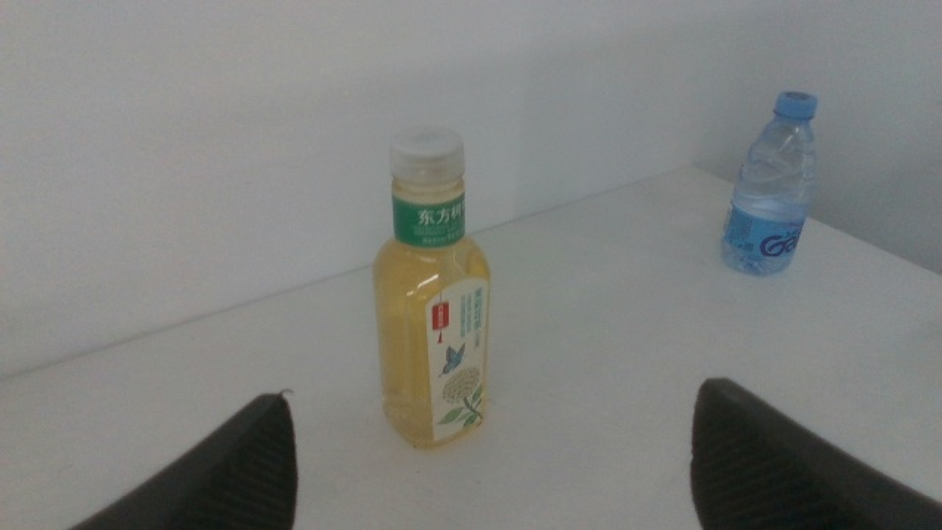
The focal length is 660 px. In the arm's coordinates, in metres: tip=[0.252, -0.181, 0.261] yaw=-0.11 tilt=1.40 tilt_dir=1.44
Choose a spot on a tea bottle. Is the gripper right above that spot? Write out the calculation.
Tea bottle: pixel (434, 308)
Going straight down, the gripper lands: below the image
Gap right in the image ≈ -0.018 m
Gap up in the image ≈ 0.222 m
Image right, in the arm's axes = (cos(yaw), sin(yaw)) = (cos(-0.11), sin(-0.11)) = (0.994, -0.110)
Image up, in the arm's axes = (-sin(yaw), cos(yaw)) = (0.110, 0.994)
Move = gap right · image right + gap up · image up = -0.018 · (0.994, -0.110) + 0.222 · (0.110, 0.994) = (0.007, 0.223) m
Target = tip + move = (0.252, -0.181) + (0.007, 0.223) = (0.259, 0.042) m
Distance to move = √(0.007² + 0.223²) = 0.223 m
Lined up (within 0.02 m)? 0.223 ≥ 0.02, so no
